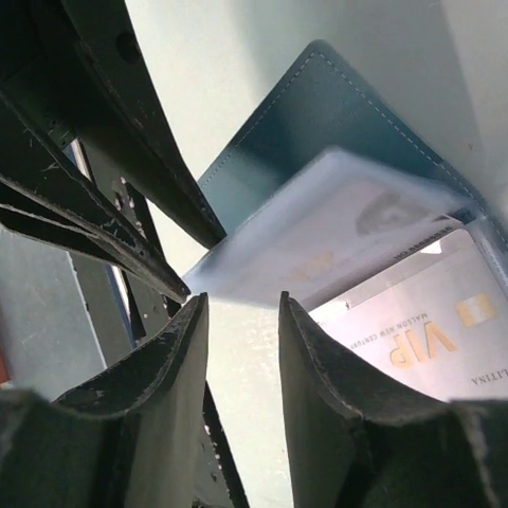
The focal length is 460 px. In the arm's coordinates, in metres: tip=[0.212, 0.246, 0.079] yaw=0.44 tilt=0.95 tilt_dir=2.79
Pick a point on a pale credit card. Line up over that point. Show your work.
Pale credit card: at (425, 320)
Spot straight below the gripper: (310, 279)
Gap right in the image ≈ 0.040 m
Gap up in the image ≈ -0.010 m
Image right, in the arm's axes = (cos(yaw), sin(yaw)) = (cos(0.44), sin(0.44)) = (0.905, 0.426)
Image up, in the arm's axes = (-sin(yaw), cos(yaw)) = (-0.426, 0.905)
Move = gap right × image right + gap up × image up = 0.040 × (0.905, 0.426) + (-0.010) × (-0.426, 0.905) = (0.040, 0.008) m
Target = tip + move = (0.212, 0.246) + (0.040, 0.008) = (0.252, 0.254) m
Distance to move = √(0.040² + 0.008²) = 0.041 m
Lined up to begin with (within 0.02 m)? 0.041 ≥ 0.02, so no
